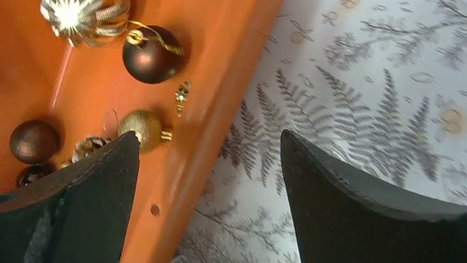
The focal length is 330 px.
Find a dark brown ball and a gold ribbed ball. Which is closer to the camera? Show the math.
Dark brown ball: pixel (34, 143), depth ≈ 34.6 cm
Gold ribbed ball: pixel (143, 122), depth ≈ 27.2 cm
Compare the depths: 27.2 < 34.6
Closer: gold ribbed ball
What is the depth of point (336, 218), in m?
0.083
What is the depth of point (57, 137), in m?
0.366
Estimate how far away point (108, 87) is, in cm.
34.1
